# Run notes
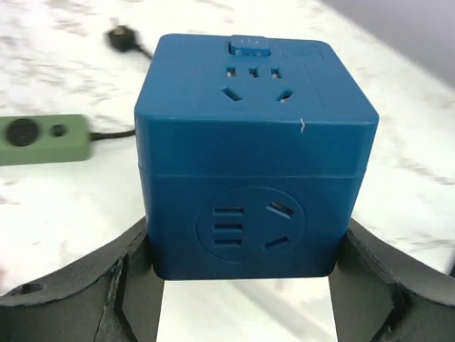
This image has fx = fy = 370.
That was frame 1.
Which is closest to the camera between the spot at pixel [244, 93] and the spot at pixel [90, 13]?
The spot at pixel [244, 93].
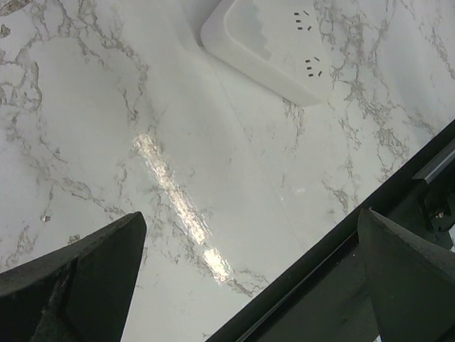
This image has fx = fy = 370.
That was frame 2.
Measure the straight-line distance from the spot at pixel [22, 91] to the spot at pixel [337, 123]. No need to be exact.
Around 0.29m.
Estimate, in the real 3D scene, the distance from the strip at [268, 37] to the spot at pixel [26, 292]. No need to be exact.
Around 0.27m.
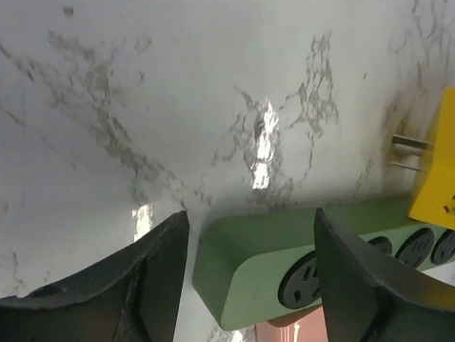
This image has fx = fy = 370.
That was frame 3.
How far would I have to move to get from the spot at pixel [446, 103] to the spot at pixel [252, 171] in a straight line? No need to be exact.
Around 0.11m.
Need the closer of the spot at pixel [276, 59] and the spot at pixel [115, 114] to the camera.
The spot at pixel [115, 114].
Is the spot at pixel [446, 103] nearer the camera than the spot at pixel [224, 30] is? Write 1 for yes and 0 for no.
0
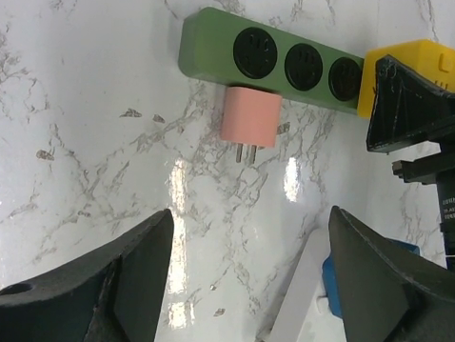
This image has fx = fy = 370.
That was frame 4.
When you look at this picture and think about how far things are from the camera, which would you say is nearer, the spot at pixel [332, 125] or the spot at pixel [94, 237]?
The spot at pixel [94, 237].
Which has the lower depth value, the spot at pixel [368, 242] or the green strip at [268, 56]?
The spot at pixel [368, 242].
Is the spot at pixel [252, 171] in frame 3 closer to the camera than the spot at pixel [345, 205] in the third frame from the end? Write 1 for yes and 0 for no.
1
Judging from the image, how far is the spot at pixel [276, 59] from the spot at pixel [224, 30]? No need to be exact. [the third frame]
Around 0.03m.
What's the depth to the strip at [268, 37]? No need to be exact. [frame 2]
Around 0.30m.
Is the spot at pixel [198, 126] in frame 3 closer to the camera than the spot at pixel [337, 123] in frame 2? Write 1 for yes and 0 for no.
1
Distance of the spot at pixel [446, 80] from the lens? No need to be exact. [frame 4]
Around 0.28m.
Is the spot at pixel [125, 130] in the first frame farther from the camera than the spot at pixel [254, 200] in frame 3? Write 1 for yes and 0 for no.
1
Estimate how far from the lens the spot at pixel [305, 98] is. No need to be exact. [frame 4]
Around 0.30m.
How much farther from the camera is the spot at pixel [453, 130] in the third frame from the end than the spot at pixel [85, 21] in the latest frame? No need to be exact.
0.25m.
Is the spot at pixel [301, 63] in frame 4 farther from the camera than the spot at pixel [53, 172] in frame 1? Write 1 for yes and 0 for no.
0
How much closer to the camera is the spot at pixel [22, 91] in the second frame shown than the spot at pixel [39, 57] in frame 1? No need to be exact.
0.25m.
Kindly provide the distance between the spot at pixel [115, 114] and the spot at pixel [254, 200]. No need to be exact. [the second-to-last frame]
Around 0.08m.
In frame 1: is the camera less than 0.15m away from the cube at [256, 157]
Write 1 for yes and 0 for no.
1
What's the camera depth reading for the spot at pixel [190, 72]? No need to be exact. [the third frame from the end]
Around 0.32m.
